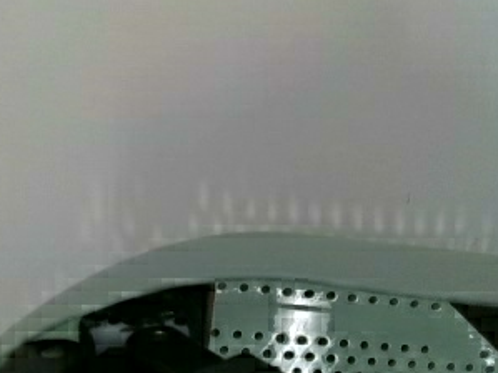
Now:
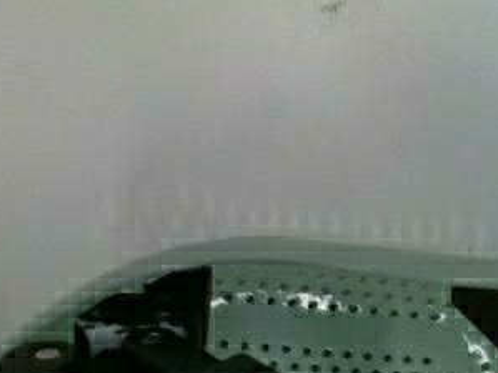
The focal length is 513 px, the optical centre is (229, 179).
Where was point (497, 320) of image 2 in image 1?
on the gripper
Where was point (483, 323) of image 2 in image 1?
on the gripper
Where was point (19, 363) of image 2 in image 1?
on the gripper
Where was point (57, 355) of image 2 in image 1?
on the gripper
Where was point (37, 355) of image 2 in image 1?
on the gripper
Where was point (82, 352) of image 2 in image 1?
on the gripper
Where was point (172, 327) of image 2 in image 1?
on the gripper
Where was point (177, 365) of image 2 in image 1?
on the gripper
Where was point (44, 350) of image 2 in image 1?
on the gripper
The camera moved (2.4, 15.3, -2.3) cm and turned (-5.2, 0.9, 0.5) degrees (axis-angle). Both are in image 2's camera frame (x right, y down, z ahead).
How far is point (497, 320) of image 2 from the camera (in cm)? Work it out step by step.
Match in image 1: it moves with the camera, so can't triangulate
Estimated depth ≈ 14.6 cm
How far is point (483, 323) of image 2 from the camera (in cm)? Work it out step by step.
Match in image 1: it moves with the camera, so can't triangulate
Estimated depth ≈ 15.4 cm
